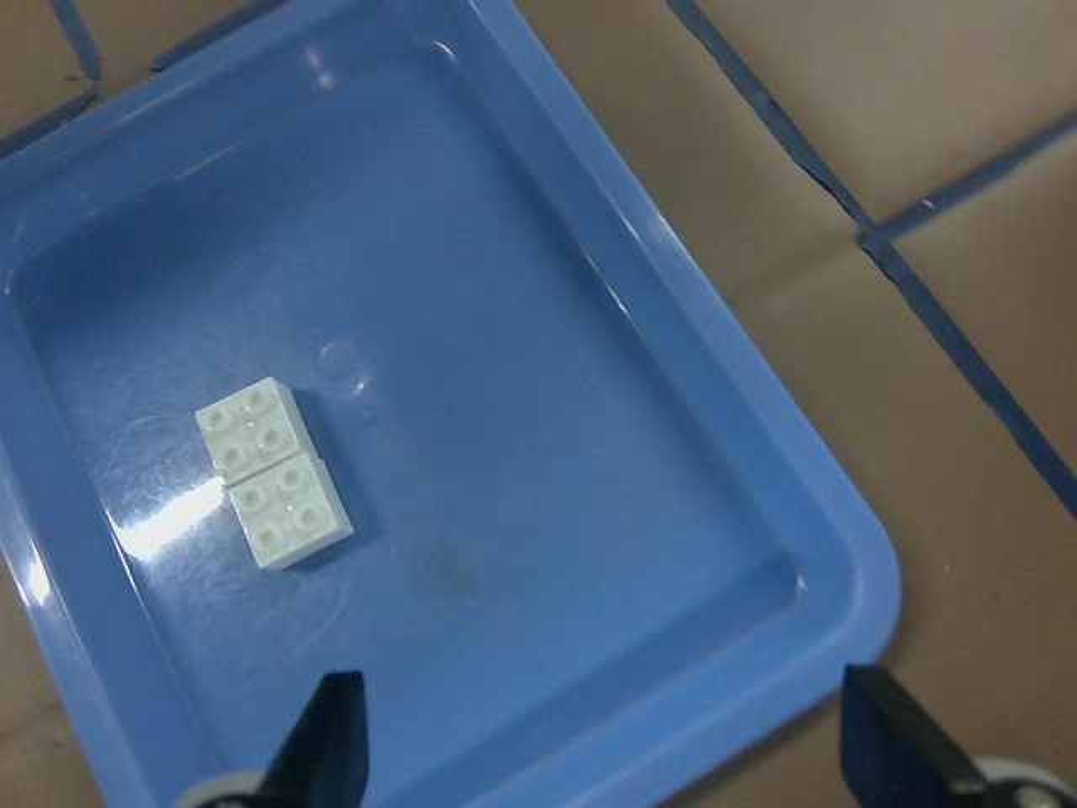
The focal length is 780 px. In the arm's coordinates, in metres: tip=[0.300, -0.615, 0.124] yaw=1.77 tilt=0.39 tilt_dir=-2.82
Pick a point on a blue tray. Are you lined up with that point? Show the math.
Blue tray: at (615, 563)
Where the gripper would land: (597, 668)
Gap right in the image ~ 0.008 m
Gap up in the image ~ 0.037 m
Image right, in the arm's axes = (cos(yaw), sin(yaw)) = (cos(1.77), sin(1.77)) = (-0.198, 0.980)
Image up, in the arm's axes = (-sin(yaw), cos(yaw)) = (-0.980, -0.198)
Move = gap right * image right + gap up * image up = 0.008 * (-0.198, 0.980) + 0.037 * (-0.980, -0.198) = (-0.038, 0.001) m
Target = tip + move = (0.300, -0.615) + (-0.038, 0.001) = (0.262, -0.614) m
Distance to move = sqrt((-0.038)**2 + 0.001**2) = 0.038 m
Lined up (within 0.02 m)? 0.038 >= 0.02, so no
